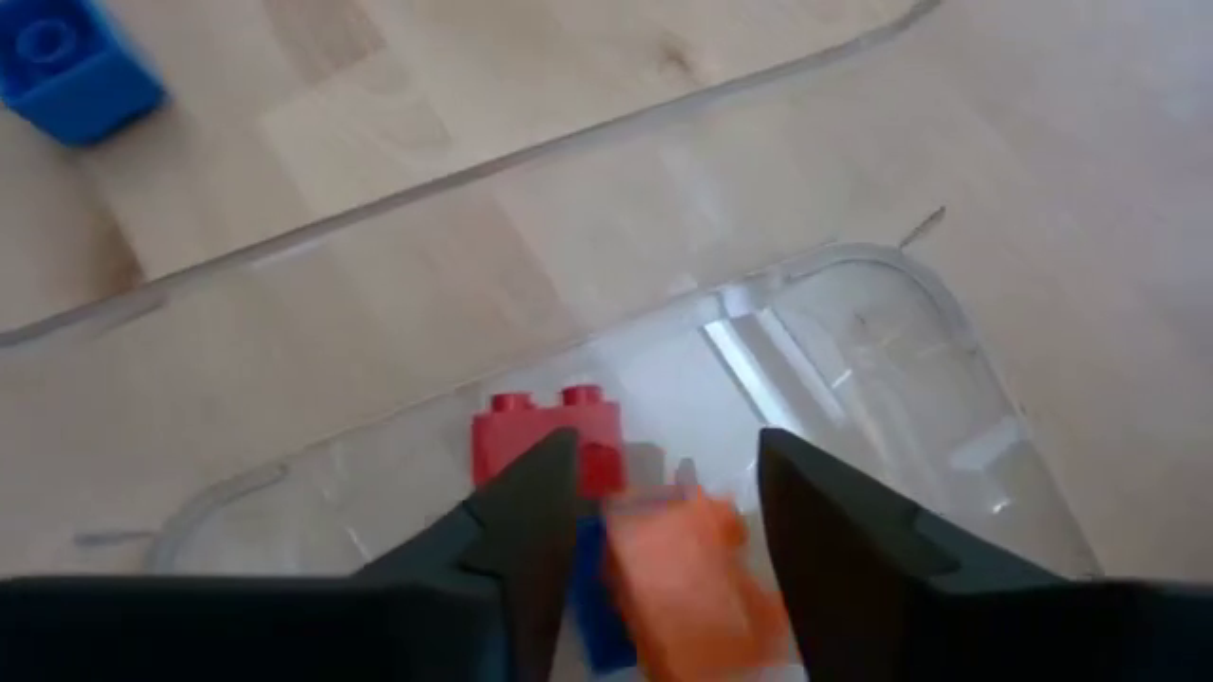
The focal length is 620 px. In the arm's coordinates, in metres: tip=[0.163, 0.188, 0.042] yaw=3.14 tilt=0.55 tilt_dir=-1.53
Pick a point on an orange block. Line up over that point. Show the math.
Orange block: pixel (687, 565)
Going straight down, the gripper lands at: (656, 452)
Offset right in the picture ≈ 0.003 m
Offset up in the picture ≈ -0.021 m
Picture right, in the arm's axes = (cos(yaw), sin(yaw)) = (cos(3.14), sin(3.14)) = (-1.000, 0.002)
Picture up, in the arm's axes = (-sin(yaw), cos(yaw)) = (-0.002, -1.000)
Move = offset right × picture right + offset up × picture up = 0.003 × (-1.000, 0.002) + (-0.021) × (-0.002, -1.000) = (-0.003, 0.021) m
Target = tip + move = (0.163, 0.188) + (-0.003, 0.021) = (0.160, 0.209) m
Distance to move = √((-0.003)² + 0.021²) = 0.021 m
Lined up to begin with (within 0.02 m)? 0.021 ≥ 0.02, so no
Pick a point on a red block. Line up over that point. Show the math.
Red block: pixel (508, 434)
Going straight down, the gripper lands at: (656, 452)
Offset right in the picture ≈ -0.033 m
Offset up in the picture ≈ 0.003 m
Picture right, in the arm's axes = (cos(yaw), sin(yaw)) = (cos(3.14), sin(3.14)) = (-1.000, 0.002)
Picture up, in the arm's axes = (-sin(yaw), cos(yaw)) = (-0.002, -1.000)
Move = offset right × picture right + offset up × picture up = -0.033 × (-1.000, 0.002) + 0.003 × (-0.002, -1.000) = (0.033, -0.003) m
Target = tip + move = (0.163, 0.188) + (0.033, -0.003) = (0.196, 0.185) m
Distance to move = √(0.033² + (-0.003)²) = 0.033 m
Lined up to begin with (within 0.02 m)? 0.033 ≥ 0.02, so no
